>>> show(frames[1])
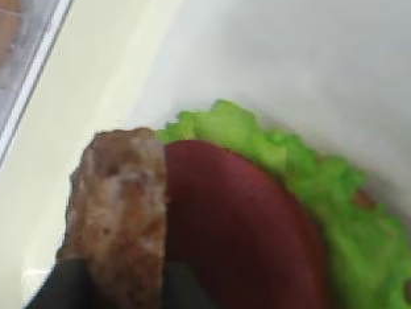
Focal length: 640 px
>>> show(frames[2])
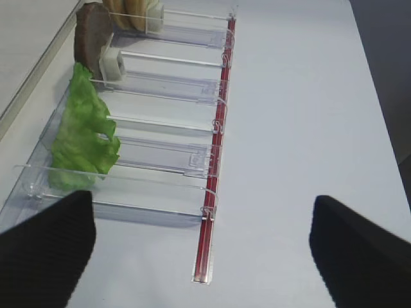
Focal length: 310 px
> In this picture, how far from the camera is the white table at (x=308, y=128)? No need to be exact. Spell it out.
three hundred seventy-four millimetres
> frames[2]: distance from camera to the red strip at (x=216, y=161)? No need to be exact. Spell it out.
three hundred thirty-seven millimetres
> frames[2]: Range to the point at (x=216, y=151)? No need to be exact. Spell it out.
three hundred forty-five millimetres
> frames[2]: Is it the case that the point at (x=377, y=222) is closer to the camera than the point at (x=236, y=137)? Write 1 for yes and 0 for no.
1
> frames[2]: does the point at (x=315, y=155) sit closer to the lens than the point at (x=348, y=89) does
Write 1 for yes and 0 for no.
1
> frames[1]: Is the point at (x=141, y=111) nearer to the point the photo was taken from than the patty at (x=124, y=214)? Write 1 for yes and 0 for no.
0
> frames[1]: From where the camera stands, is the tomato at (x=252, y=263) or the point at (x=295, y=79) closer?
the tomato at (x=252, y=263)
